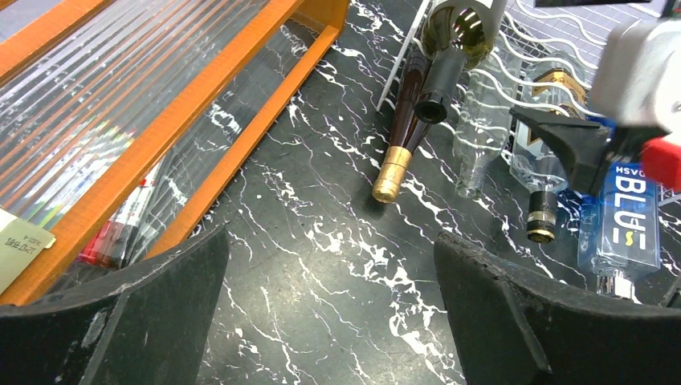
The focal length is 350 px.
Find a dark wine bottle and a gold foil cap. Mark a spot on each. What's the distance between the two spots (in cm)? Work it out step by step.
Dark wine bottle: at (409, 128), depth: about 41.3 cm
Gold foil cap: at (398, 156), depth: about 39.7 cm
Offset across the image: about 3.8 cm
Depth offset = 41.3 - 39.7 = 1.6 cm
Straight-line distance = sqrt(offset across the image^2 + depth offset^2) = sqrt(3.8^2 + 1.6^2) = 4.1 cm
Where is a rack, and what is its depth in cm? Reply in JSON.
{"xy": [544, 30], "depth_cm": 46.3}
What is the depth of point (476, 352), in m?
0.10
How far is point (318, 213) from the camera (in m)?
0.41
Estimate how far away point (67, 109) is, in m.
0.24
